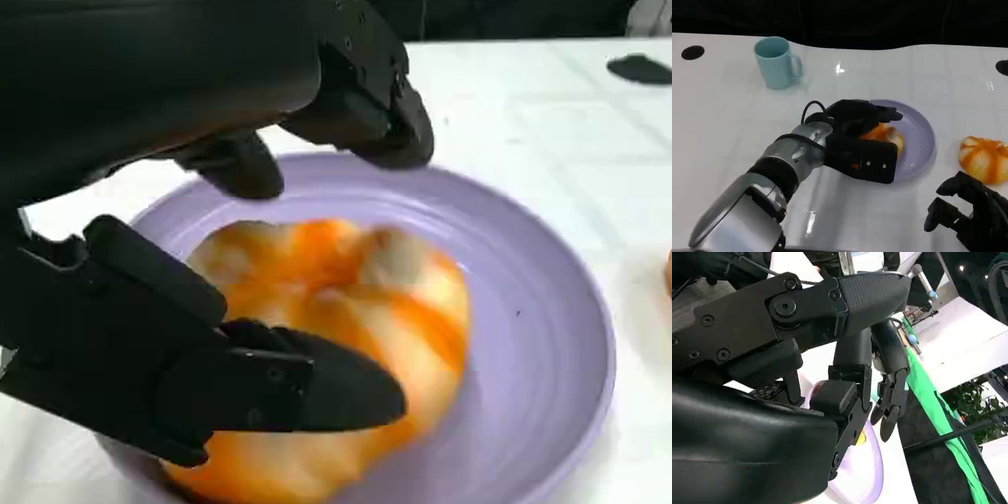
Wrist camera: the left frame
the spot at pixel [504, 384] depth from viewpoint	20.3 cm
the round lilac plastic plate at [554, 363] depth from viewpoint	20.2 cm
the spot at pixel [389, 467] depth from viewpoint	17.8 cm
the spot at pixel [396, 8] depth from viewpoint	63.2 cm
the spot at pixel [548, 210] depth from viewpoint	29.9 cm
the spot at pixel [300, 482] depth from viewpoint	14.6 cm
